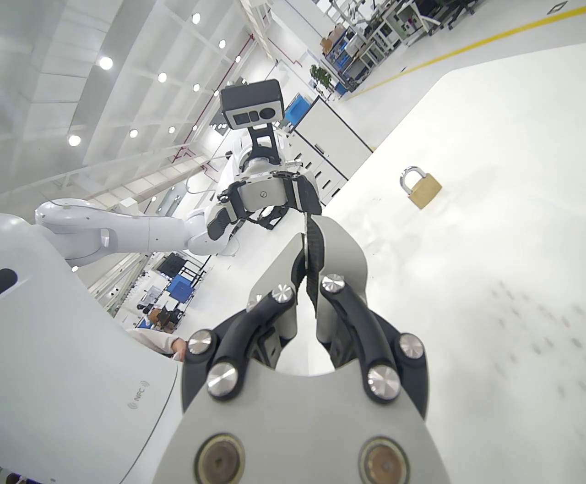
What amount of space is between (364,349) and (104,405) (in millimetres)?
379

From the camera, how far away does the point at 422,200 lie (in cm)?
33.0

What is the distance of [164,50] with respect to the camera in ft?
12.007

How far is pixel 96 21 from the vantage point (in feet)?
7.839

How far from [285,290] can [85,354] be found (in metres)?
0.375

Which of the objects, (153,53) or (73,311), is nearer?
(73,311)

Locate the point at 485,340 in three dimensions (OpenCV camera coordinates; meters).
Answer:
(0.151, 0.096, 0.172)

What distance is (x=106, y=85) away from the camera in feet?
9.831

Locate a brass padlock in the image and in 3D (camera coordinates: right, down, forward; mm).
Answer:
(425, 189), at (184, -52, 326)

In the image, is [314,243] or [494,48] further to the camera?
[494,48]

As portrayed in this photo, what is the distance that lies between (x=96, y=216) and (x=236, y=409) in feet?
1.855

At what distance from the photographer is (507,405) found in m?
0.135

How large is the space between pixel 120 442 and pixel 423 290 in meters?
0.418

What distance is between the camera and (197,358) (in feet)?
0.211

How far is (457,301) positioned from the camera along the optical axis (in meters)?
0.211

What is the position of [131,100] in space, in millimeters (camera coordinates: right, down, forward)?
(-3126, -2269, 3763)

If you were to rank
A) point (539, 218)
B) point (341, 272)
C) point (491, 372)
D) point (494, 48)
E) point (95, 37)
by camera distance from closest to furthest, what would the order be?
point (341, 272) → point (491, 372) → point (539, 218) → point (494, 48) → point (95, 37)

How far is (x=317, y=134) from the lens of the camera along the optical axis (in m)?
1.874
